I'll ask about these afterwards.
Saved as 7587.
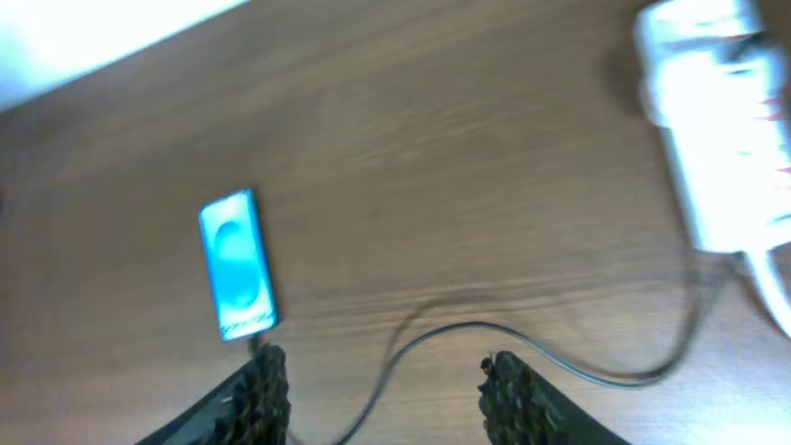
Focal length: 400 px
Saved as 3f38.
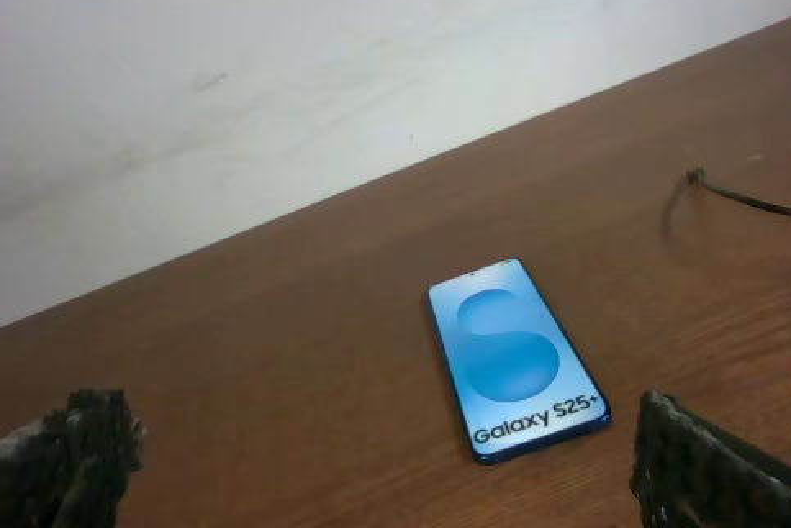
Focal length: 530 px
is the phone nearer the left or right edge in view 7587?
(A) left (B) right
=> (A)
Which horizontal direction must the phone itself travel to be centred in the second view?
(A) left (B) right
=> (A)
